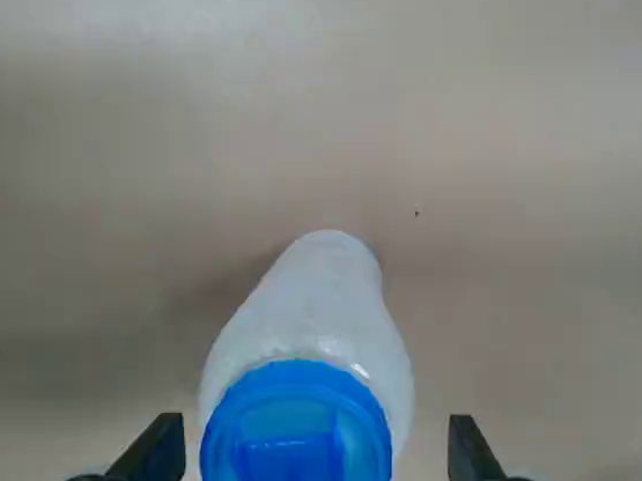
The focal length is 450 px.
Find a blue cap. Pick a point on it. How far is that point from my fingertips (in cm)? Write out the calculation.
Where the fingertips would meet: pixel (319, 421), depth ≈ 15.6 cm
Blue cap: pixel (296, 453), depth ≈ 12.4 cm
Forward = object depth - fingertip depth = 12.4 - 15.6 = -3.2 cm
Right of the fingertips ≈ -0.5 cm
Down from the fingertips ≈ -0.1 cm
Straight-line distance = √(forward² + right² + down²) = √((-3.2)² + (-0.5)² + (-0.1)²) = 3.2 cm
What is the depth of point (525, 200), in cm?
36.2
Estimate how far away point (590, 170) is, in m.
0.35
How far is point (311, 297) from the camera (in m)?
0.20
